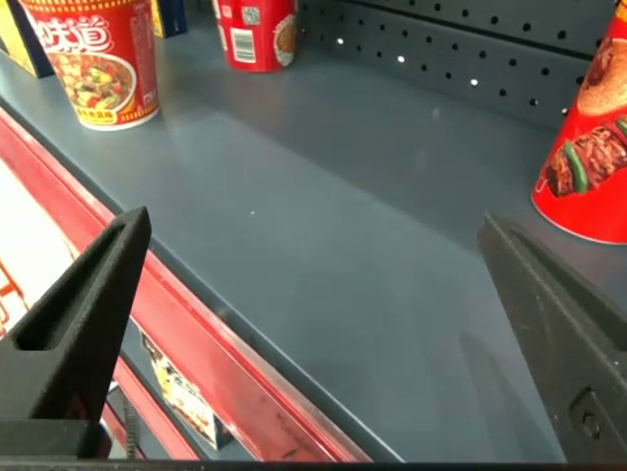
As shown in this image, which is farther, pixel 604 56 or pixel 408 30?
pixel 408 30

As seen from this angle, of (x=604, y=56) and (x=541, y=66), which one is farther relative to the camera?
(x=541, y=66)

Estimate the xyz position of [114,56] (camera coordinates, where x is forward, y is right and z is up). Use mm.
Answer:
(306, -148, 132)

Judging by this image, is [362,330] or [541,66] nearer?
[362,330]

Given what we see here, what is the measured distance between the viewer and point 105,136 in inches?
13.01

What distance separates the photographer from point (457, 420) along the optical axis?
0.18 m

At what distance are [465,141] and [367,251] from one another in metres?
0.15

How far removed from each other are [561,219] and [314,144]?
17.0 cm

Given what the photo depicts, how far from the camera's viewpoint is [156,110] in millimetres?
355

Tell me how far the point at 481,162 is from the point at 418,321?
0.15m

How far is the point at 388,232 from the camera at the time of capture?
0.843ft

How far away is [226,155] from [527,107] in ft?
0.83

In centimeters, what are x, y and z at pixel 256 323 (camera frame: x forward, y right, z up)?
(20.3, -2.7, -4.2)

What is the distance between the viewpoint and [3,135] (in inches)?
14.57

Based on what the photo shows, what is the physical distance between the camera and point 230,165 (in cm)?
30.3

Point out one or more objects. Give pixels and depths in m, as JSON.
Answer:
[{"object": "grey shelf", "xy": [367, 301], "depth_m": 0.220}, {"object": "noodle cup", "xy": [106, 59], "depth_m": 0.305}]

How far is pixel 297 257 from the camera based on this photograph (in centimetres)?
24.0

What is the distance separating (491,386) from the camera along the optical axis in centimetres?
18.9
